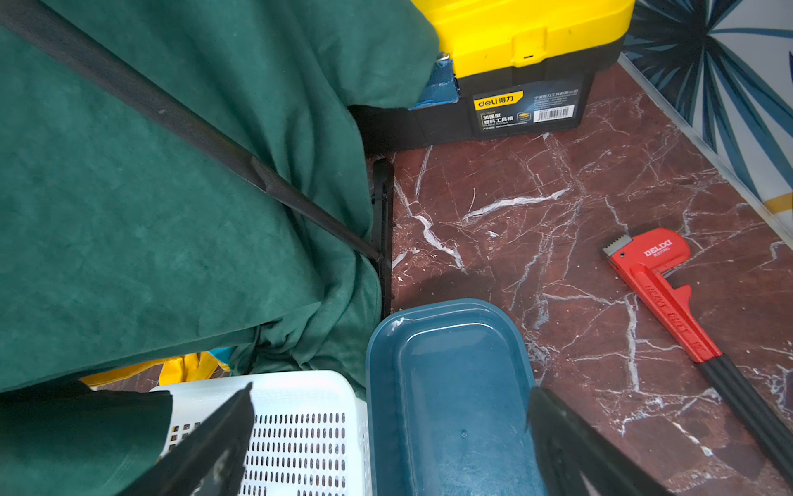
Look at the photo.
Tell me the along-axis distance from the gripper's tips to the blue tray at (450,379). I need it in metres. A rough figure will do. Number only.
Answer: 0.16
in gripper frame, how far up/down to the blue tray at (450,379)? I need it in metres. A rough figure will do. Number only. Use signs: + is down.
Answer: 0.19
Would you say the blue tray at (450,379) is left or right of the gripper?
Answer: right
